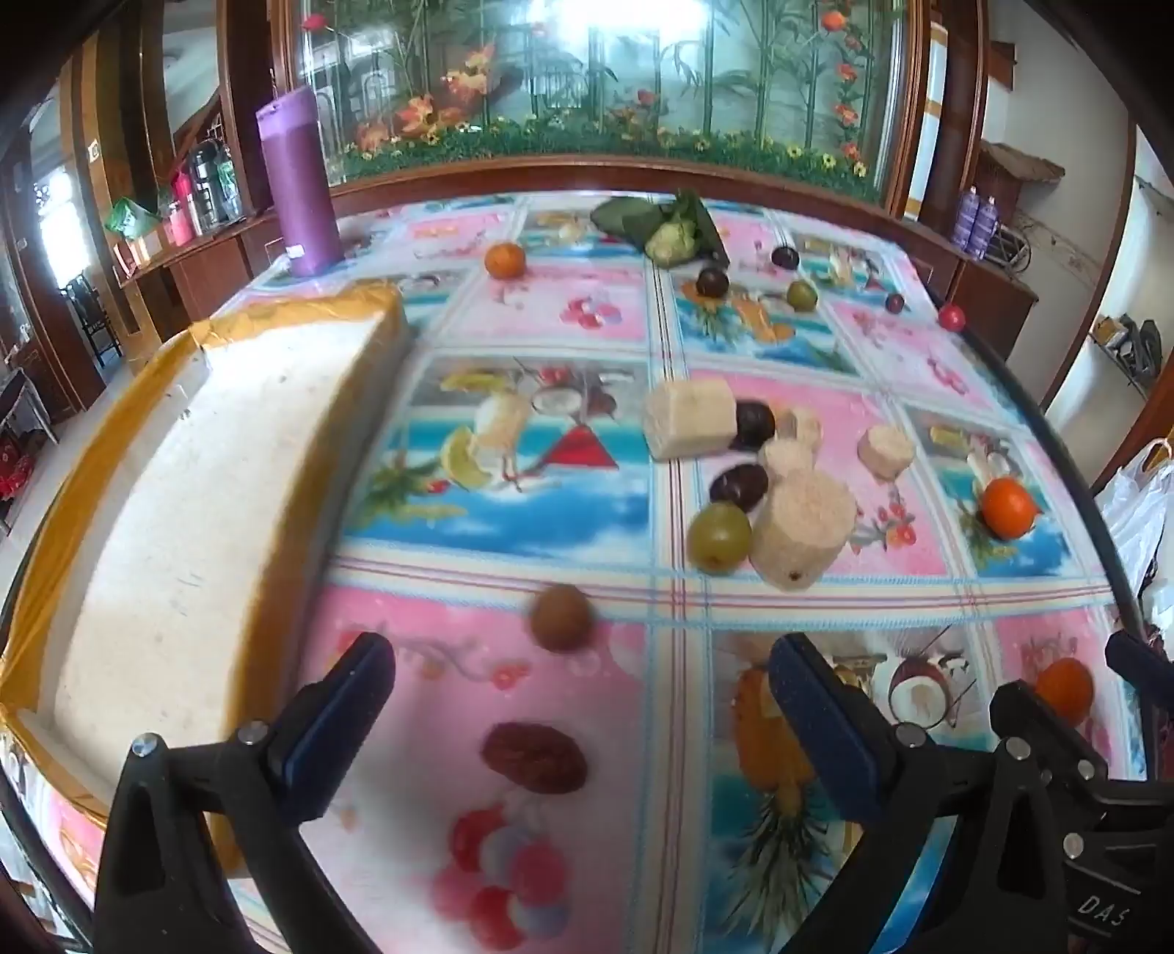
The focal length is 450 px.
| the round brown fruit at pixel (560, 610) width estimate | 2.0 cm. |
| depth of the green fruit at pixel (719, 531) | 14.6 cm. |
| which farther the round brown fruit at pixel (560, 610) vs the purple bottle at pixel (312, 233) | The purple bottle. |
